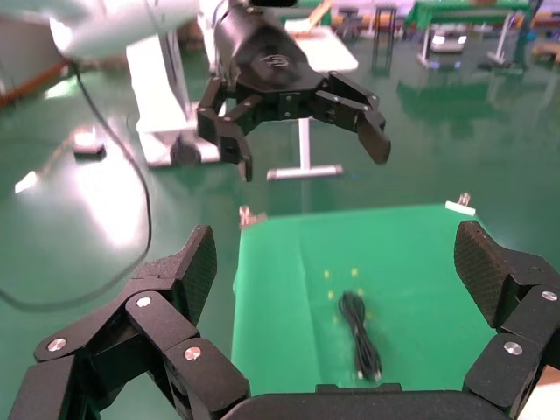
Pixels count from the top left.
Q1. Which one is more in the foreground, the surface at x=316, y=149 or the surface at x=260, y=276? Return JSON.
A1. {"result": "surface at x=260, y=276"}

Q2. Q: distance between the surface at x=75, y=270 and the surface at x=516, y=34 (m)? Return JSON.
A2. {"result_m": 3.26}

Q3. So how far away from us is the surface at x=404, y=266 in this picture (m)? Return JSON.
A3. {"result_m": 0.64}

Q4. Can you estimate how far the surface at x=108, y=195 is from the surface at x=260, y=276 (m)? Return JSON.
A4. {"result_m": 0.82}

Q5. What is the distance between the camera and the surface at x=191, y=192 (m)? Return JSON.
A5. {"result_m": 1.26}

